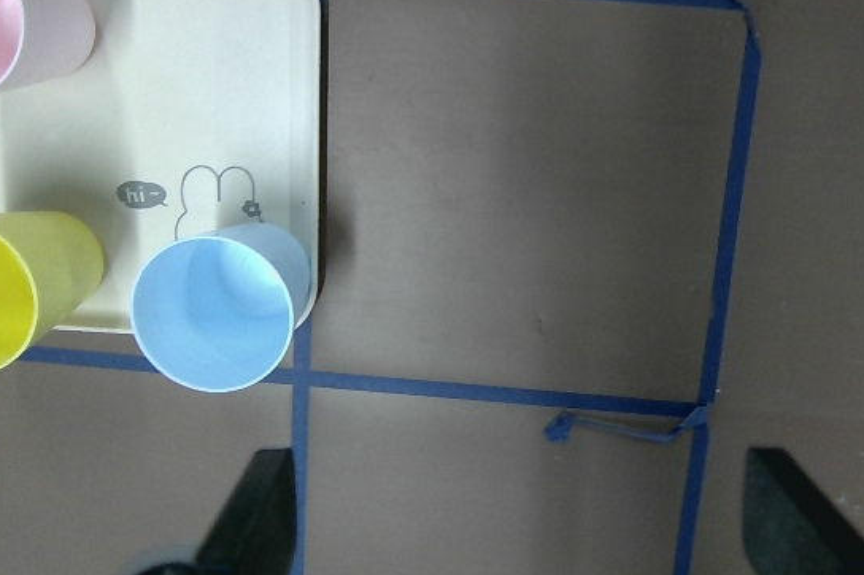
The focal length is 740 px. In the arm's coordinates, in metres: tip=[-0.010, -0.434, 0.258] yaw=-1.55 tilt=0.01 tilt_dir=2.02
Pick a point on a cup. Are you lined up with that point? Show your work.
Cup: at (29, 266)
Going straight down, the gripper lands at: (500, 243)
Error right in the image ≈ -0.222 m
Error up in the image ≈ 0.009 m (as if seen from straight overhead; perspective puts the point's pixel below the landing spot)
Image right, in the arm's axes = (cos(yaw), sin(yaw)) = (cos(-1.55), sin(-1.55)) = (0.021, -1.000)
Image up, in the arm's axes = (-sin(yaw), cos(yaw)) = (1.000, 0.021)
Move = error right × image right + error up × image up = -0.222 × (0.021, -1.000) + 0.009 × (1.000, 0.021) = (0.004, 0.222) m
Goal = tip + move = (-0.010, -0.434) + (0.004, 0.222) = (-0.006, -0.212) m
Length of the move = √(0.004² + 0.222²) = 0.222 m
Lined up (within 0.02 m)? 0.222 ≥ 0.02, so no
